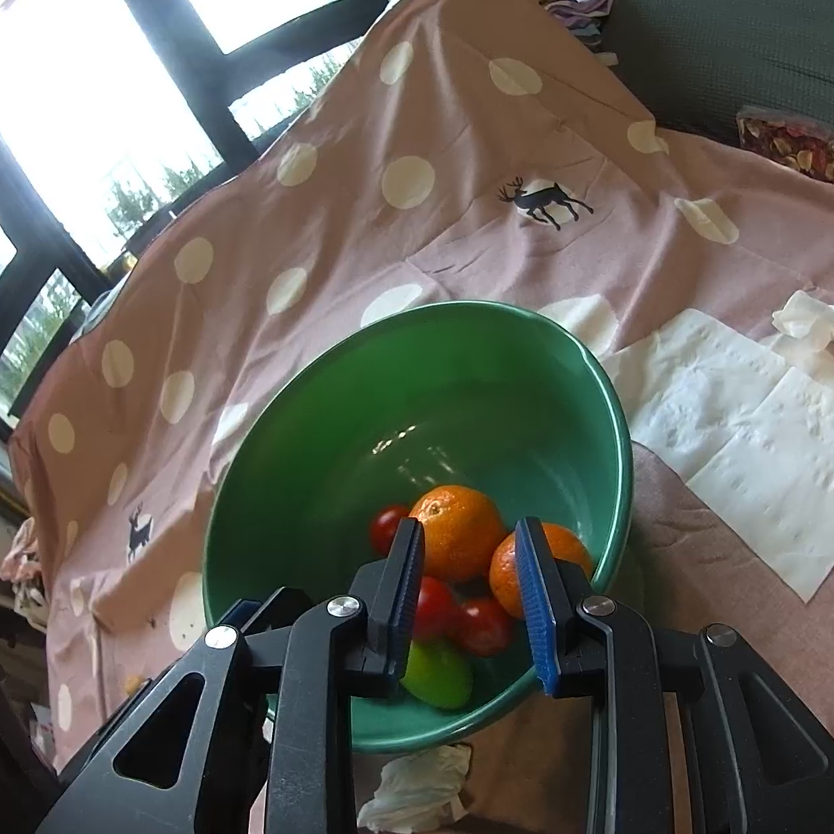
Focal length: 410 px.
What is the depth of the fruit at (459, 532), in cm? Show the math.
Physical size ≈ 4.4 cm
Opposite edges: (448, 485), (471, 578)
Size in pixels = √((471 - 448)² + (578 - 485)²) = 96 px
Depth = focal length · physical size / size in pixels = 410 · 4.4 / 96 = 18.8 cm
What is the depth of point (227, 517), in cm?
19.4
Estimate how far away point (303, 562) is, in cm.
22.5
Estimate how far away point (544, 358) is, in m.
0.188
